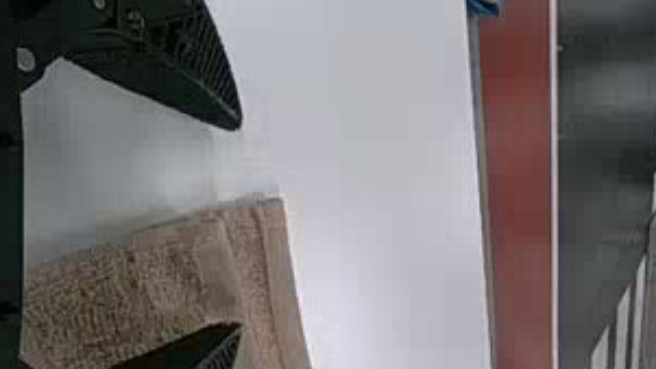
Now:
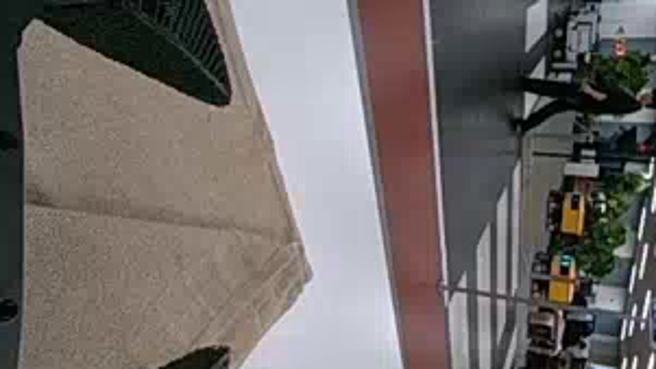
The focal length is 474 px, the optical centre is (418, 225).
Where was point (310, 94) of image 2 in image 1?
[412, 322]
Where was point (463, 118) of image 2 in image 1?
[584, 211]
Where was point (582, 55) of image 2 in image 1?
out of view
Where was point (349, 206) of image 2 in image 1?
out of view
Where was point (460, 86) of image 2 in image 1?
[585, 179]
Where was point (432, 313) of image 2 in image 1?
out of view
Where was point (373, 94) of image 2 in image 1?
[491, 192]
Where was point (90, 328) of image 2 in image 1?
out of view
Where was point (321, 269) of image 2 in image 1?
out of view
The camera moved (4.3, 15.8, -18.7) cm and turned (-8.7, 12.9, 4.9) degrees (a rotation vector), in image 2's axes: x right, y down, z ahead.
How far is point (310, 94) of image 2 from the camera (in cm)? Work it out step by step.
Match in image 1: (412, 322)
Lens distortion: small
With the camera's turn undone = (412, 322) rotated by (8.7, -12.9, -4.9) degrees = (310, 255)
Shift in y = 255 - 94 = 161 px
Pixels from centre = 255 - 225 = 30 px
Depth = (focal length × move down - pixels from centre × move ahead) / shift = (474 × 15.8 - 30 × (-18.7)) / 161 = (7489.2 - (-561)) / 161 = 8050.2 / 161 = 50.0 cm
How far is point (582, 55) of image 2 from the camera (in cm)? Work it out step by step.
Match in image 1: out of view, so can't triangulate
Estimated depth ≈ 876.2 cm
